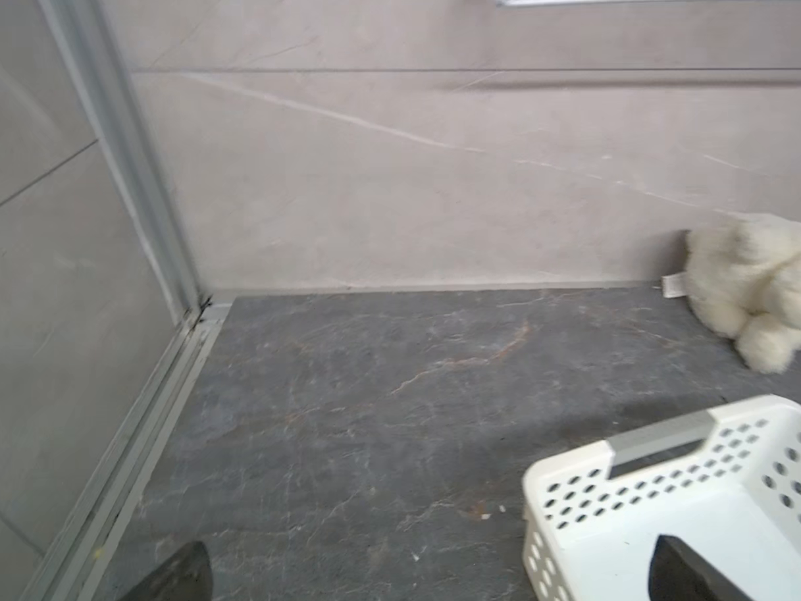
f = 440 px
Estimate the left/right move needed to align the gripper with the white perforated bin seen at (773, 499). About 0.253 m right.
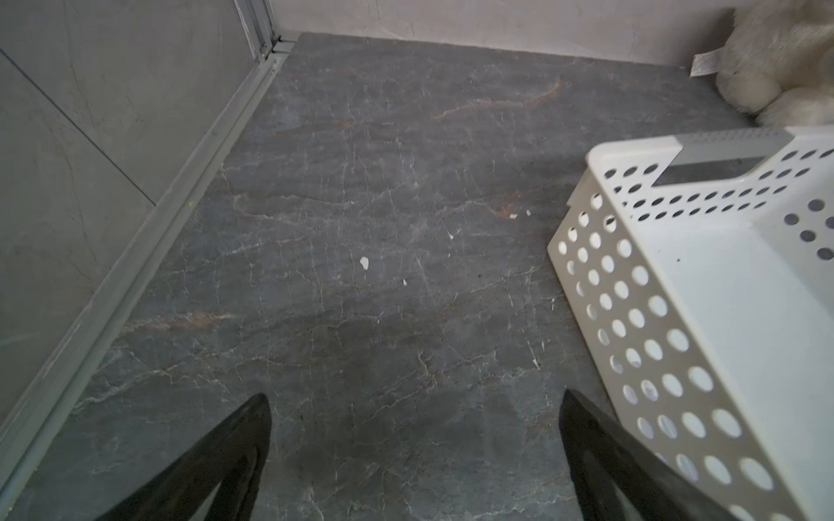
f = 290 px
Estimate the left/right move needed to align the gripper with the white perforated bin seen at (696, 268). About 0.219 m right.
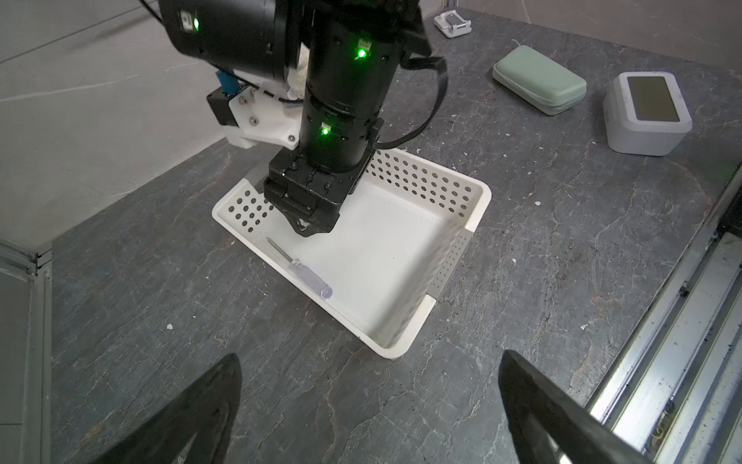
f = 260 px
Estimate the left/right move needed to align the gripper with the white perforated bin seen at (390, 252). About 0.028 m right.
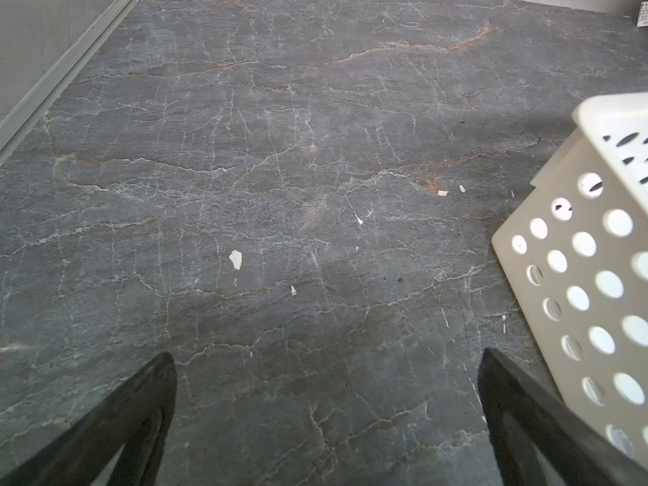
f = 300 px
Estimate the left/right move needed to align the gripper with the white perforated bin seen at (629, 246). About 0.098 m right.
